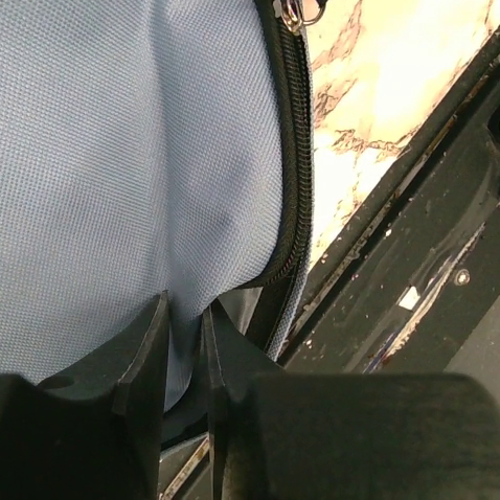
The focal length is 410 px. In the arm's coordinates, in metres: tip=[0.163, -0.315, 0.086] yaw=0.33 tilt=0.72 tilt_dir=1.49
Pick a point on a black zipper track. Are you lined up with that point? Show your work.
Black zipper track: pixel (287, 49)
Going straight down, the gripper lands at: (186, 306)
Offset right in the picture ≈ 0.027 m
Offset up in the picture ≈ 0.085 m
Picture right, in the arm's axes = (cos(yaw), sin(yaw)) = (cos(0.33), sin(0.33)) = (0.946, 0.324)
Picture up, in the arm's axes = (-sin(yaw), cos(yaw)) = (-0.324, 0.946)
Move = offset right × picture right + offset up × picture up = 0.027 × (0.946, 0.324) + 0.085 × (-0.324, 0.946) = (-0.002, 0.089) m
Goal = tip + move = (0.163, -0.315) + (-0.002, 0.089) = (0.161, -0.226) m
Length of the move = √((-0.002)² + 0.089²) = 0.089 m
Lined up (within 0.02 m)? 0.089 ≥ 0.02, so no
